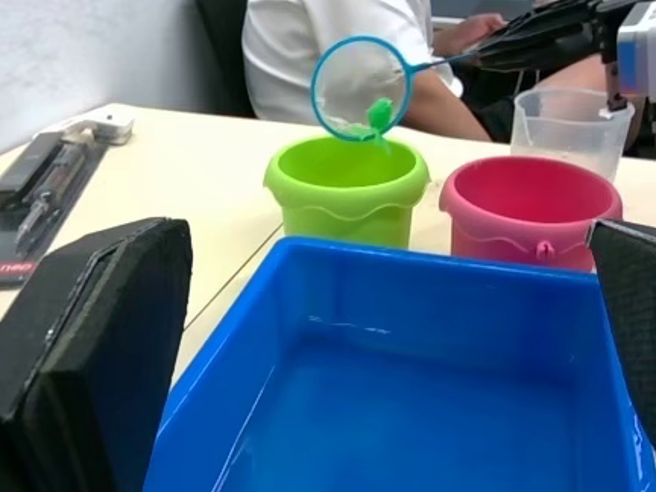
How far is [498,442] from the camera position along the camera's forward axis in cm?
29.7

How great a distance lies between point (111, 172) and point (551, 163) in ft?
1.536

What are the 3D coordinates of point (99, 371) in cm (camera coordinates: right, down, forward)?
(-2.4, 1.3, 6.2)

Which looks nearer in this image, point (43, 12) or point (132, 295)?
point (132, 295)

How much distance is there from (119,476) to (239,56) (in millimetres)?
1032

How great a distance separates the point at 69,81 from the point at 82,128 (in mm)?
108

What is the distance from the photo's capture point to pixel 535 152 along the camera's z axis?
0.422 meters

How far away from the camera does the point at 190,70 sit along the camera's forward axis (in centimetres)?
101.8

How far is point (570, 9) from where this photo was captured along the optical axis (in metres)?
0.370

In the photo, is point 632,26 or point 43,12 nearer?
point 632,26

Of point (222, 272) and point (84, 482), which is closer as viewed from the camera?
point (84, 482)

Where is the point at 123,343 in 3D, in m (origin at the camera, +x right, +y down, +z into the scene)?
(-0.023, 0.011, 0.068)

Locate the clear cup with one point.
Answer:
(570, 131)

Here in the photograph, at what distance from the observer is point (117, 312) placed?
0.067 metres

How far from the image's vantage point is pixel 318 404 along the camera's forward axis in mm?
327

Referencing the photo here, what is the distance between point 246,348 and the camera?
29.9cm

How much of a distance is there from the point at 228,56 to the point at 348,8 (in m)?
0.263

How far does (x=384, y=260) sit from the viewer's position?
33.6 centimetres
